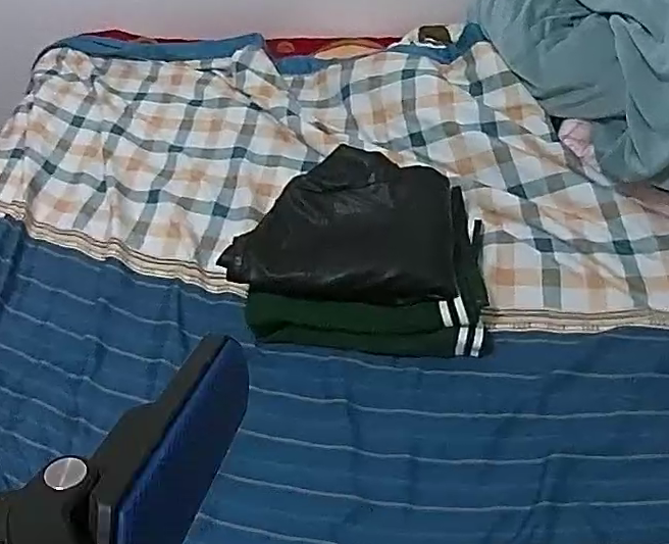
1. Identify the one closer to the camera: the spot at (293,539) or the spot at (19,288). Return JSON.
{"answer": "spot at (293,539)"}
2. Report the depth value at the spot at (368,39). Measure in millimeters. Return JSON.
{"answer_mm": 1131}
3. Give the depth of the spot at (243,453) relative to the camera. Measure in millimeters. Return JSON.
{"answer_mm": 637}
4. Measured from the camera, is the spot at (254,155) farther than the spot at (286,42)? Return JSON.
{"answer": false}
5. Let me know the depth of the spot at (533,5). Measure in millimeters. Return JSON.
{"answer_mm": 864}
6. Give me the direct distance from the spot at (243,453) to the spot at (368,39). Measure in millimeters. Return JSON.
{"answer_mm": 815}
7. How far from the spot at (286,42) is the spot at (533,5) (millimeters)? Return JSON.
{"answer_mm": 500}
